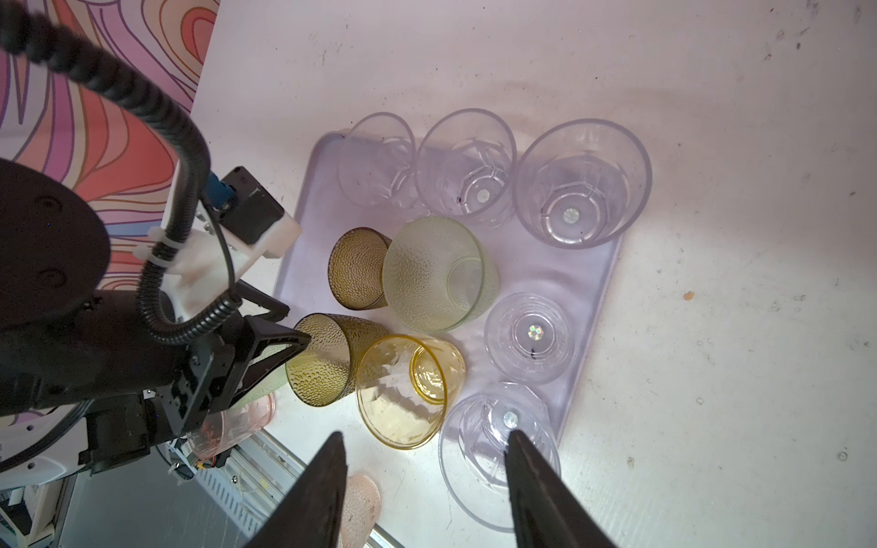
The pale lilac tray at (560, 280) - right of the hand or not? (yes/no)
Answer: Yes.
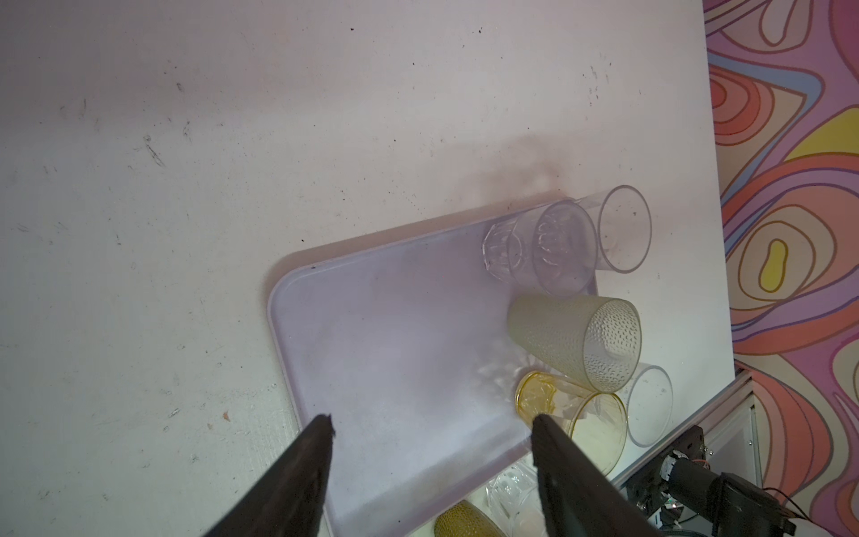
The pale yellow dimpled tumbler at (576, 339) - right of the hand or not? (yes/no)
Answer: Yes.
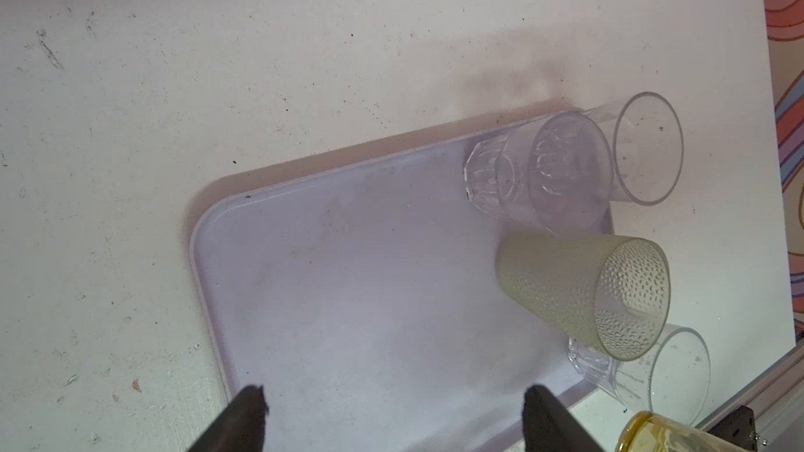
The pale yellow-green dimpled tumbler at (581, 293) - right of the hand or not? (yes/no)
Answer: Yes.
